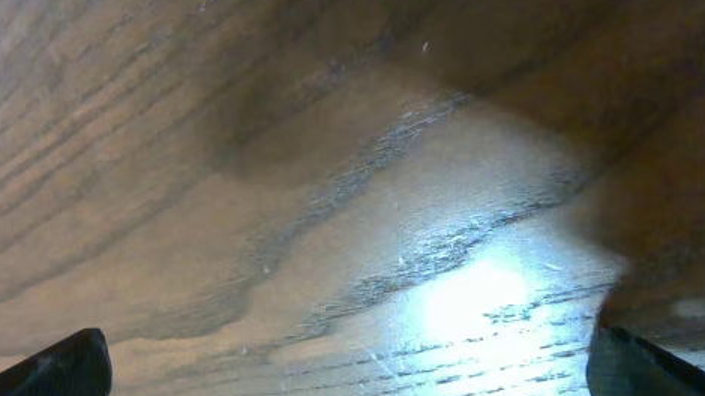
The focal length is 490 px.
Point (213, 59) or point (600, 89): which one is farther away from the camera?
1: point (600, 89) 2: point (213, 59)
2: point (213, 59)
Point (213, 59) to point (600, 89), how far?
1: 0.3 inches 2: 3.2 inches 3: 0.7 inches 4: 1.5 inches
2: 3.2 inches
Which is closest to the camera between point (326, 342) and point (458, 114)?
1: point (458, 114) 2: point (326, 342)
1: point (458, 114)
From point (326, 342), how far is point (447, 117)?
1: 2.7 inches 2: 5.4 inches
1: 2.7 inches
How far are point (654, 158) and point (576, 180) from each other?
0.5 inches.
depth from camera for point (654, 158)
1: 1.2 inches 2: 0.7 inches 3: 3.3 inches 4: 2.0 inches
3: 3.3 inches
